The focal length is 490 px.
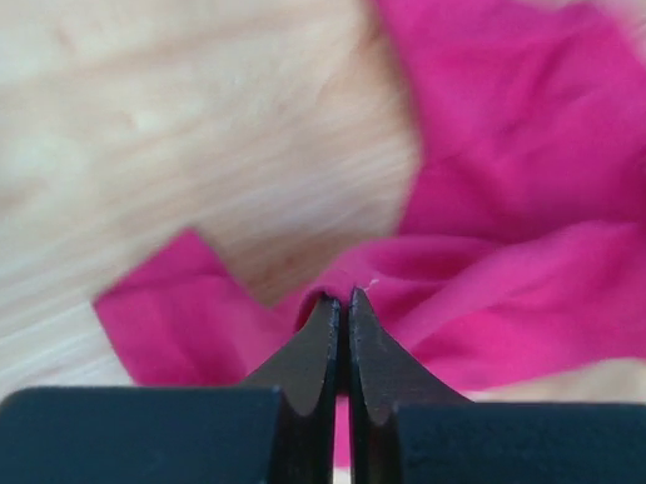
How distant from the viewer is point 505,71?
0.366 metres

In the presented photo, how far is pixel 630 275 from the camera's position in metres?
0.378

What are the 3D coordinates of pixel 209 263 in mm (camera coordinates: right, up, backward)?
(-70, -13, -308)

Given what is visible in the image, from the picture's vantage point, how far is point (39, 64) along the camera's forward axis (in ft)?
0.933

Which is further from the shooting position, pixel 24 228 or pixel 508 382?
pixel 508 382

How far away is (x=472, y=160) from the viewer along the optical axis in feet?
1.164

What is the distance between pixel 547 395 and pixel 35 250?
1.255 ft

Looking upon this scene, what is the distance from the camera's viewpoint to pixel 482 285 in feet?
1.062

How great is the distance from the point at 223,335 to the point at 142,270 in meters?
0.062

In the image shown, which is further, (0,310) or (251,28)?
(251,28)

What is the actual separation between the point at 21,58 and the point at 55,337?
6.28 inches

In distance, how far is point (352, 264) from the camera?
32.4 cm

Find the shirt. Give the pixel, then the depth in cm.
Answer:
(540, 186), 37.3 cm

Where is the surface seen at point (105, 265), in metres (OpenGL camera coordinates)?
(-0.128, -0.014, -0.293)

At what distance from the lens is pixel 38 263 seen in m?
0.282

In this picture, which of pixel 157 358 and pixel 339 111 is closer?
pixel 157 358

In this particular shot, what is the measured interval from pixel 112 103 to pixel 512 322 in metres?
0.305

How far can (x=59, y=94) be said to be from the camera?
287 millimetres
